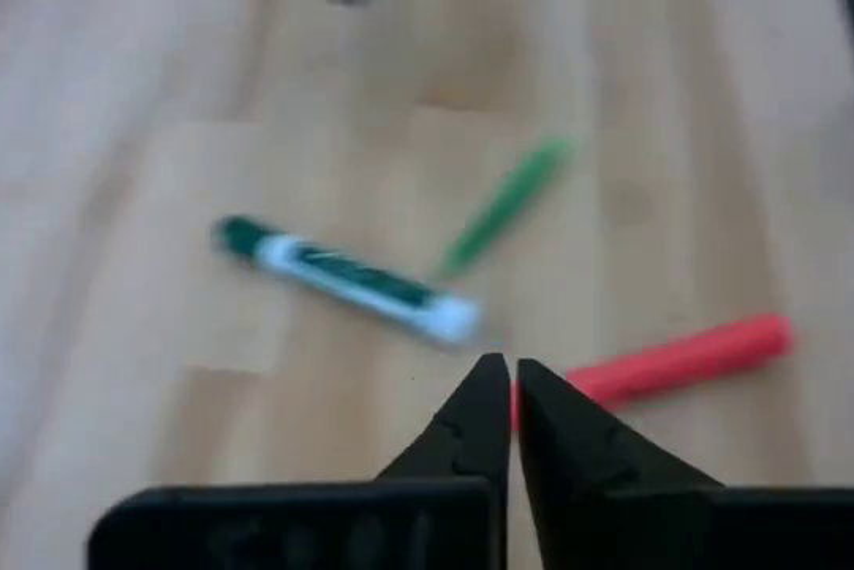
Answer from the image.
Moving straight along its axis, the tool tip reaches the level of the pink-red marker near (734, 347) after 8.8 cm.
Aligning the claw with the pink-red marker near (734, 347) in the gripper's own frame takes 9.6 cm right and 3.6 cm down.
